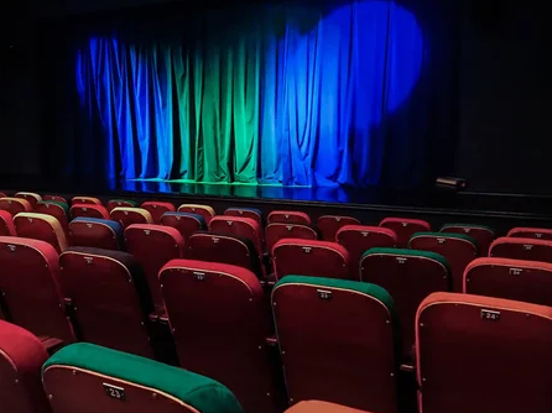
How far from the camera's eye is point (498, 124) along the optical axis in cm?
669

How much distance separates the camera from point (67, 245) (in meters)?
3.48

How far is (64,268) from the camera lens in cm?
240

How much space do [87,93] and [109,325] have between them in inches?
365

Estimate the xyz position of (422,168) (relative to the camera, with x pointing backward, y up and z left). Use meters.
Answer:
(-8.13, 0.55, -2.12)

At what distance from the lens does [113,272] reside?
2254 mm

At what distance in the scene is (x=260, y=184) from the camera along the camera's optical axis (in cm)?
968

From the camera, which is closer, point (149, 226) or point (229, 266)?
point (229, 266)

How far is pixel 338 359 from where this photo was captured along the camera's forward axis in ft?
6.25

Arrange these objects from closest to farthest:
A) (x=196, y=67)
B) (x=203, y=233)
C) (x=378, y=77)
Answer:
(x=203, y=233), (x=378, y=77), (x=196, y=67)

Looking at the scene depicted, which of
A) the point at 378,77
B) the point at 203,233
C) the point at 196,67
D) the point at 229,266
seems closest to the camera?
the point at 229,266

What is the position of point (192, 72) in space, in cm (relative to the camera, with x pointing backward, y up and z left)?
(-1007, 245, 153)

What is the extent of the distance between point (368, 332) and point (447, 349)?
243mm

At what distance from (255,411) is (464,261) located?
152 centimetres

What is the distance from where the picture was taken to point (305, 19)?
886 centimetres

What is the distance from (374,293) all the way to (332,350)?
31cm

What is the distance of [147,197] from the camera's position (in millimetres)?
7464

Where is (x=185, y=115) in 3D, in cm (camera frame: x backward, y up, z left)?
(-1030, 170, 170)

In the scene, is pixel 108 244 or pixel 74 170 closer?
pixel 108 244

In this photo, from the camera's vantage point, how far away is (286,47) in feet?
30.1

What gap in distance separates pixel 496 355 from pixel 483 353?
1.4 inches

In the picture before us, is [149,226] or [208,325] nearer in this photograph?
[208,325]

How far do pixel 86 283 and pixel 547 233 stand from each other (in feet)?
10.2
